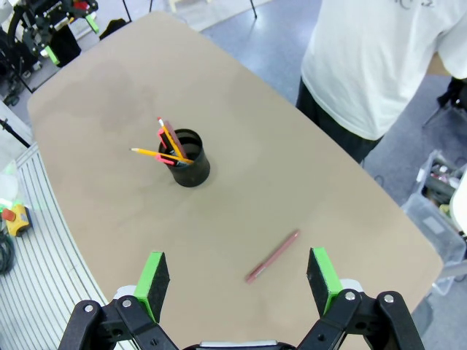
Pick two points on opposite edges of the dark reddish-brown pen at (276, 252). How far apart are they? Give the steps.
True span ≈ 13.7 cm
Edge pixels: (247, 281), (299, 231)
Span in the image = √((299 − 247)² + (281 − 231)²) = 72 px
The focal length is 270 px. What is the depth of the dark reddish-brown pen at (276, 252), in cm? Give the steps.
Depth = focal length × true span ÷ span in the image = 270 × 13.7 ÷ 72 = 51.4 cm
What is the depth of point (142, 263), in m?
0.49
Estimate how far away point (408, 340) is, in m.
0.06
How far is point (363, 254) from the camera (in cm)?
47.2
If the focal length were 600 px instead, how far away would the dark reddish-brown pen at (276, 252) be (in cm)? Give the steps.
Depth = focal length × true span ÷ span in the image = 600 × 13.7 ÷ 72 = 114.2 cm
